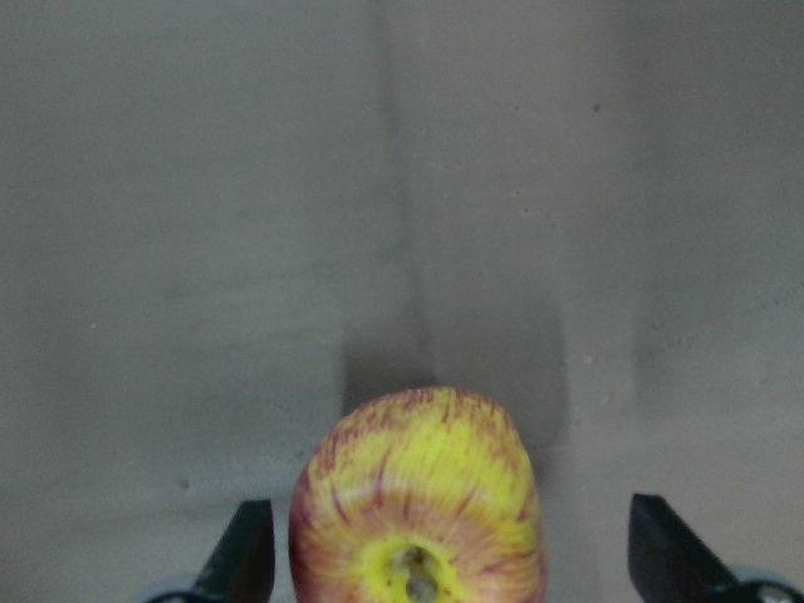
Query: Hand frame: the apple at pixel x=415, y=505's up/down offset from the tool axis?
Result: 18 millimetres up
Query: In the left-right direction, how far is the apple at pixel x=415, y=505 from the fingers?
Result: 9 millimetres to the left
